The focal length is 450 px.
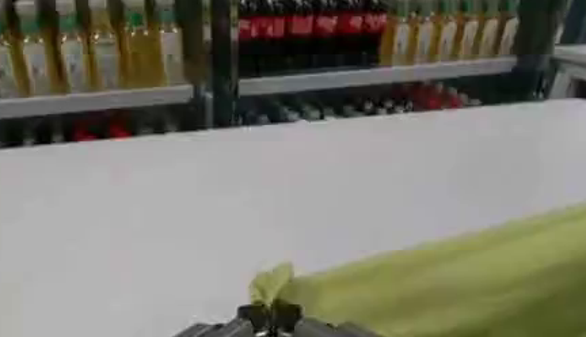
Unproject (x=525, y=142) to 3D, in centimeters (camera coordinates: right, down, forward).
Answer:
(30.3, -3.3, 63.0)

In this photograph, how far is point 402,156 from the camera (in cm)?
56.0

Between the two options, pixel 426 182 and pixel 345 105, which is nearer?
pixel 426 182

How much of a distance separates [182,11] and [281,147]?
2.095ft

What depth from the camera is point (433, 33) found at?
1305 mm

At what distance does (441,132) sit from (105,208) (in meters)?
0.46

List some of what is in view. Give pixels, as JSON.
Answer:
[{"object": "yellow-green fabric", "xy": [271, 286]}]

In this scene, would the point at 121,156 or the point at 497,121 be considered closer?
the point at 121,156

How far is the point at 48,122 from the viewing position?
3.689ft

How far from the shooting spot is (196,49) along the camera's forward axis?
1.01m

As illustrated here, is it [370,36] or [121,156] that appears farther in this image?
[370,36]

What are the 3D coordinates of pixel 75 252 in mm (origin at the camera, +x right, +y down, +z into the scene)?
(-176, 67, 340)

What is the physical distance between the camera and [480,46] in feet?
4.57

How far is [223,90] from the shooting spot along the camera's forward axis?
1015mm

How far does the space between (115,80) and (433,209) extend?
814mm

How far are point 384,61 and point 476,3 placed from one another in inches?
11.94

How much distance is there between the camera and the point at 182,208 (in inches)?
16.34

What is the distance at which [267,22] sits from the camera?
3.656 feet
